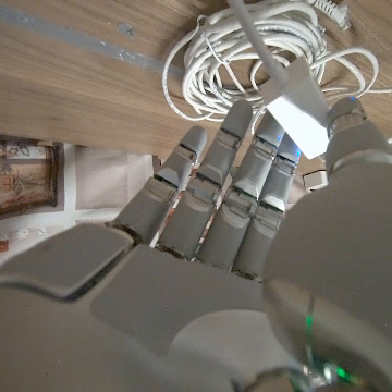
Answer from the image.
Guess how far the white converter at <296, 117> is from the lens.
Maybe 11.4cm.
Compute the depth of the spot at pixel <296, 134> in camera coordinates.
It's 12.1cm away.
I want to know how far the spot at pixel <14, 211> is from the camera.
42.5cm, roughly.
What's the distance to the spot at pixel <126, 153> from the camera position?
Its depth is about 53.0cm.
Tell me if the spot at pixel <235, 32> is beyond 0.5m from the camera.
No.
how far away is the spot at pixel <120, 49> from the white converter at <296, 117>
It's about 22.8cm.
